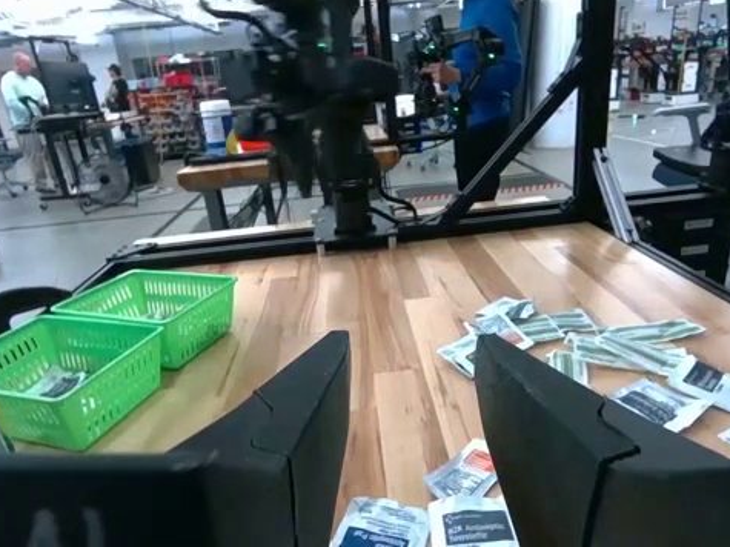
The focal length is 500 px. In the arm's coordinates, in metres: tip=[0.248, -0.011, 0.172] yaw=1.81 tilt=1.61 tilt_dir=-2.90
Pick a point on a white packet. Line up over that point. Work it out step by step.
White packet: pixel (389, 524)
Spot straight below the gripper: below the picture
Gap right in the picture ≈ -0.022 m
Gap up in the picture ≈ 0.134 m
Picture right, in the arm's axes = (cos(yaw), sin(yaw)) = (cos(1.81), sin(1.81)) = (-0.237, 0.972)
Picture up, in the arm's axes = (-sin(yaw), cos(yaw)) = (-0.972, -0.237)
Move = gap right × picture right + gap up × picture up = -0.022 × (-0.237, 0.972) + 0.134 × (-0.972, -0.237) = (-0.125, -0.053) m
Goal = tip + move = (0.248, -0.011) + (-0.125, -0.053) = (0.123, -0.064) m
Length of the move = √((-0.125)² + (-0.053)²) = 0.136 m
Lined up to begin with (within 0.02 m)? 0.136 ≥ 0.02, so no
